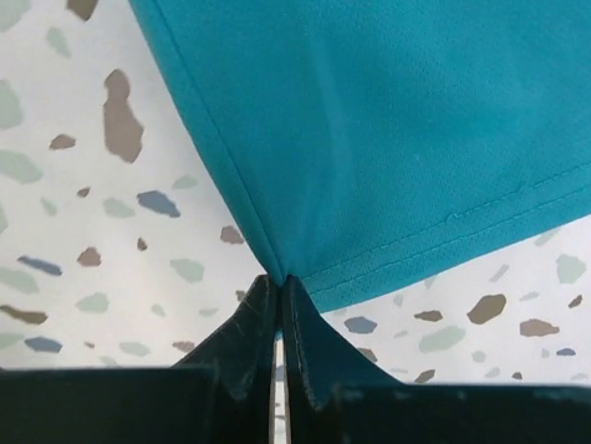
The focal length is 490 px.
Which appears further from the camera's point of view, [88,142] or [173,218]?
[173,218]

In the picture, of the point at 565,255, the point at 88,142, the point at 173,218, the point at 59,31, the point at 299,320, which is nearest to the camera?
the point at 299,320

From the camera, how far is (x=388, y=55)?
13.9cm

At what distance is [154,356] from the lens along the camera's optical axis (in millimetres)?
232

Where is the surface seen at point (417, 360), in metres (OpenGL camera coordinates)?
(0.062, -0.070, -0.248)

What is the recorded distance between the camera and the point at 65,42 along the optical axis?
13.2cm

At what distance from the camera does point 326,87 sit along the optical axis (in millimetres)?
145

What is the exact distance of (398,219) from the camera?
17.6 centimetres

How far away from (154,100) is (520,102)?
111 mm

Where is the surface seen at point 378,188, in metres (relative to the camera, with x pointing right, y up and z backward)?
(0.028, 0.011, -0.167)

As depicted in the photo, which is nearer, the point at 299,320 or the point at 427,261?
the point at 299,320

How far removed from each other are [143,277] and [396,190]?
0.105m

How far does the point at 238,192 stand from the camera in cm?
16.6

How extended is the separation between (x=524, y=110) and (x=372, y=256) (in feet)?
0.233

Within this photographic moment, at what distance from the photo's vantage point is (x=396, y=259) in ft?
0.615

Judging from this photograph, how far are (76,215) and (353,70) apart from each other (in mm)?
108

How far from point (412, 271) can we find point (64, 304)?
0.145m

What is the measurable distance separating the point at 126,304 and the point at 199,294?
0.032 m

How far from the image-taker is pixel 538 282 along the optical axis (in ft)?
0.703

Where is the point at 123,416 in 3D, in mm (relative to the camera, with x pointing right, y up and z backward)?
(-11, -13, -31)

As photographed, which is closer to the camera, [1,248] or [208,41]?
[208,41]

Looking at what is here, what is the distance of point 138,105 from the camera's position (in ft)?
0.479

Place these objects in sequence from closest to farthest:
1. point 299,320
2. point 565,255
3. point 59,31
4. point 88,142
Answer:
point 299,320 → point 59,31 → point 88,142 → point 565,255
